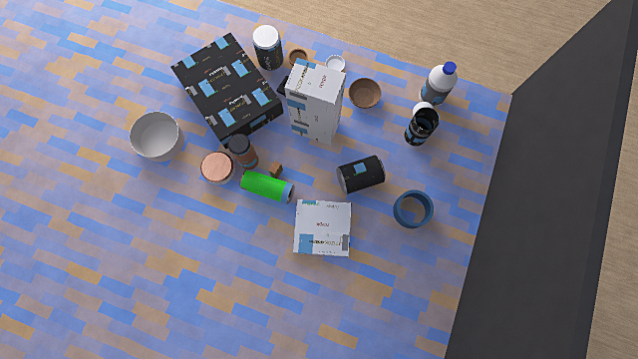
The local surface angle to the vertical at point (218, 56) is 90 deg.
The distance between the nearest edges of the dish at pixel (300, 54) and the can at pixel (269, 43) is 0.6 inches.
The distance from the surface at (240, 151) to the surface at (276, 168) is 4.4 inches.
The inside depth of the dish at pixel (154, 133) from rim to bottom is 1.9 inches.
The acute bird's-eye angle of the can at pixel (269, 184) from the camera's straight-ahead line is 72 deg.
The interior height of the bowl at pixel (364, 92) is 1.0 inches.
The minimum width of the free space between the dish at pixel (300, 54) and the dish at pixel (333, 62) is 2.1 inches.
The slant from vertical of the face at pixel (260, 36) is 90 deg.
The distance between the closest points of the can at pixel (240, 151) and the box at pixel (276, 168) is 1.8 inches.
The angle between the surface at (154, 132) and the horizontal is 0 deg.
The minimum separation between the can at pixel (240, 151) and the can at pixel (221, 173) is 0.5 inches.
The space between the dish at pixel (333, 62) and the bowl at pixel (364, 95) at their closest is 2.3 inches.
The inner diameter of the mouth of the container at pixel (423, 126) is 2.3 inches.
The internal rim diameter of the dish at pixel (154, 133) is 4.9 inches.
